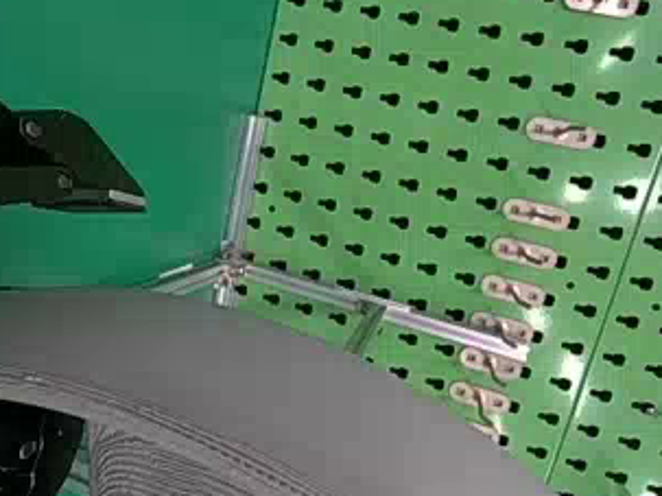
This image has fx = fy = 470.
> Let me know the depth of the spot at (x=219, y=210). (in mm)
approx. 617 mm
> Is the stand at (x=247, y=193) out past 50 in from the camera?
no
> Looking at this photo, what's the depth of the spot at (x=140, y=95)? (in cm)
approx. 42.2 cm
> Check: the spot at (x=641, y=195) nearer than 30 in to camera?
yes
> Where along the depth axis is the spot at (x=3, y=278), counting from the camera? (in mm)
approx. 337 mm
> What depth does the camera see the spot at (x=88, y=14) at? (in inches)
approx. 13.6 in
